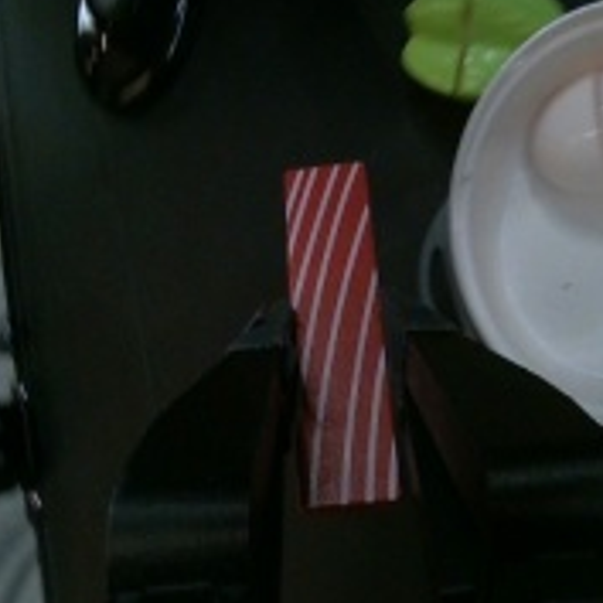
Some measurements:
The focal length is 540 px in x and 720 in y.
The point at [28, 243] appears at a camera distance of 0.430m.
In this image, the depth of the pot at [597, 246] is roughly 0.228m.
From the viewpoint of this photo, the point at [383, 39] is 0.293m away.
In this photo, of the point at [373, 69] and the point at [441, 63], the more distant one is the point at [373, 69].
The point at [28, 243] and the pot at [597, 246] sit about 0.402m from each other.
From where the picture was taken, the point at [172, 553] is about 0.073m away.
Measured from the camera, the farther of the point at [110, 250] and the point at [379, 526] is the point at [110, 250].
